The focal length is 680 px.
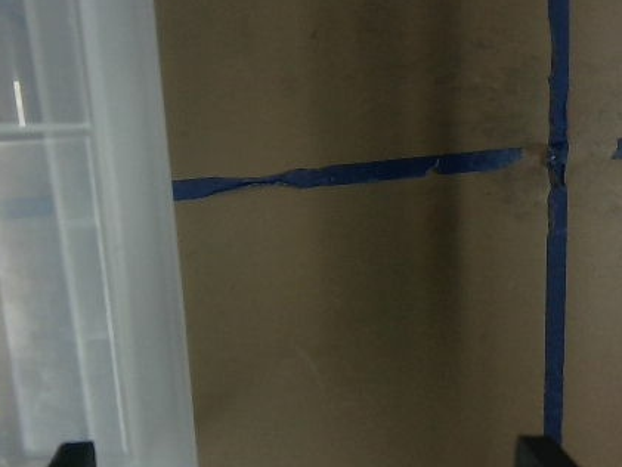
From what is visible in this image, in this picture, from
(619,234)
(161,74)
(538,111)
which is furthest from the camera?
(619,234)

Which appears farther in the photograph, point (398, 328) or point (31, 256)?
point (398, 328)

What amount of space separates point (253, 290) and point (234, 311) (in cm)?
1.5

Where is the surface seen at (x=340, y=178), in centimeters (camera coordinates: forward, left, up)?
(33.2, -1.4, 2.7)

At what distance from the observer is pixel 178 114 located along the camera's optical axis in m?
0.315

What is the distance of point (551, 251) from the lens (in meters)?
0.354

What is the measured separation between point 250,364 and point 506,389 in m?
0.136

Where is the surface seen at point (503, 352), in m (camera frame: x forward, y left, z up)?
(0.367, -0.099, -0.062)

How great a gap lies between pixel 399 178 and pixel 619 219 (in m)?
0.114

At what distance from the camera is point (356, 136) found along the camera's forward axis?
328 mm

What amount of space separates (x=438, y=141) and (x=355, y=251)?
0.220 ft

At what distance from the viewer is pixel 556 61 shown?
32.8 cm

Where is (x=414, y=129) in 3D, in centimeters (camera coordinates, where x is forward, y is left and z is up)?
(32.9, -4.9, 5.0)

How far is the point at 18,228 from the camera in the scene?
0.307m

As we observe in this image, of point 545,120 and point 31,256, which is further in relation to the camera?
point 545,120

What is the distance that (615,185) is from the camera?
1.141ft

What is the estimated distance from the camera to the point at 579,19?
12.74 inches

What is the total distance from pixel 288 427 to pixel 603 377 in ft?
0.552

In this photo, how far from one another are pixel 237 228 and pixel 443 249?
0.104 metres

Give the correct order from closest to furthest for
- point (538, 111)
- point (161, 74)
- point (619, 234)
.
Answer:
1. point (161, 74)
2. point (538, 111)
3. point (619, 234)

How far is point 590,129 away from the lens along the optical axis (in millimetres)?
338

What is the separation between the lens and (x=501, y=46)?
0.323m

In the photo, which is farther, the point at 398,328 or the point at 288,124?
the point at 398,328
